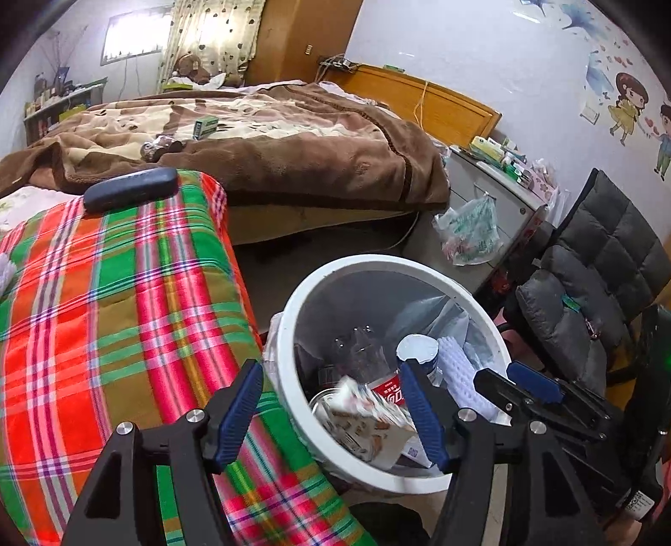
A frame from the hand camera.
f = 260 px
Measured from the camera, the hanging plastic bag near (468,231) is 83.3 centimeters away.
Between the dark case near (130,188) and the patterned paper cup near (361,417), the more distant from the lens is the dark case.
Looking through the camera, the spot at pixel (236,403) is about 7.9 centimeters away.
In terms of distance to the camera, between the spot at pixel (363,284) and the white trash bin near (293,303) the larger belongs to the spot at pixel (363,284).
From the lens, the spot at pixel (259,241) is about 68.7 centimeters away.
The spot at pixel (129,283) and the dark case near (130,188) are 16.1 centimeters apart.
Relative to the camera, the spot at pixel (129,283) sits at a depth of 17.8 centimeters.
